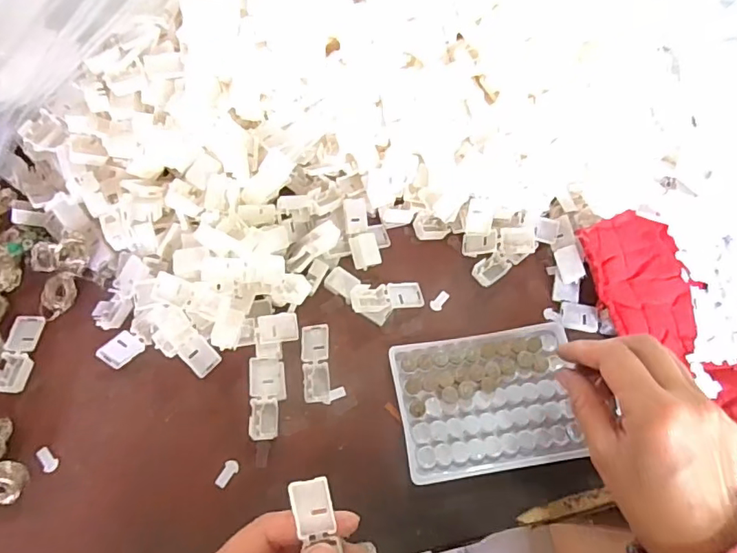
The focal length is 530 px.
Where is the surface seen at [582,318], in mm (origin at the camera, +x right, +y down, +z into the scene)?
(160, 31, 393)

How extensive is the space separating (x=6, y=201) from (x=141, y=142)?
122mm

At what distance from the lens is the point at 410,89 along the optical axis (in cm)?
40.5

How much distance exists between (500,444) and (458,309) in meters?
0.101

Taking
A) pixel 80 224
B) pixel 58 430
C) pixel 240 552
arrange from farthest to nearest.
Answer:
pixel 80 224 > pixel 58 430 > pixel 240 552

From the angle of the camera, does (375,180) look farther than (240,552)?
Yes

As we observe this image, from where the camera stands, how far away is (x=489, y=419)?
14.32 inches

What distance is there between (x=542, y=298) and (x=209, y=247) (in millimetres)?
251

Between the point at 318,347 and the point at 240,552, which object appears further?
the point at 318,347

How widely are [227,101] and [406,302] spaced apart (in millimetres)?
201

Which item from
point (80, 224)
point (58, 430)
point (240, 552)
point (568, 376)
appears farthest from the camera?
point (80, 224)

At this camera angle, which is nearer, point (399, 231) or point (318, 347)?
point (318, 347)

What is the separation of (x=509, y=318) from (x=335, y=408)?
146 millimetres

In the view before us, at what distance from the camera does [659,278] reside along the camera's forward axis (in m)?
0.387

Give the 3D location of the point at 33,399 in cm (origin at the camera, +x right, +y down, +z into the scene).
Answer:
(-23.5, 8.7, 36.9)

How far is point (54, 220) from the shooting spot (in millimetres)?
404

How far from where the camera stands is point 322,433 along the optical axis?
1.193ft

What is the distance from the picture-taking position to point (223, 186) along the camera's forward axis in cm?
38.2

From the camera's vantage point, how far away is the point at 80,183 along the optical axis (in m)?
0.379

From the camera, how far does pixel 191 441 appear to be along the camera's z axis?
358mm

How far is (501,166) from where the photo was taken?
1.354ft

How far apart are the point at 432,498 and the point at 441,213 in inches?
7.85

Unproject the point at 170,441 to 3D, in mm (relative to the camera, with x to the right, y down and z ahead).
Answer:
(-134, 112, 357)
